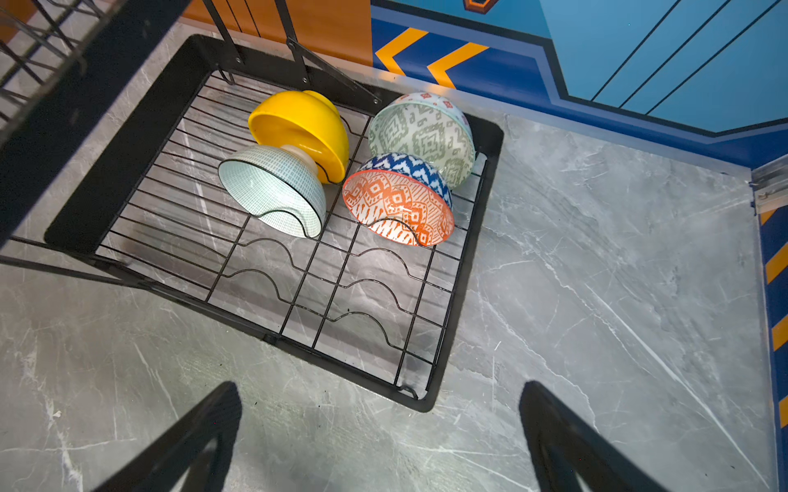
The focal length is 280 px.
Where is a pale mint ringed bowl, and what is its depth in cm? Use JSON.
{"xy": [261, 188], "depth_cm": 32.3}
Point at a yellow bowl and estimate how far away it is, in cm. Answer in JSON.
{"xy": [296, 118], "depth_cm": 25.8}
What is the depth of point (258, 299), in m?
0.322
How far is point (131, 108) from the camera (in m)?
0.401
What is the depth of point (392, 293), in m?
0.321
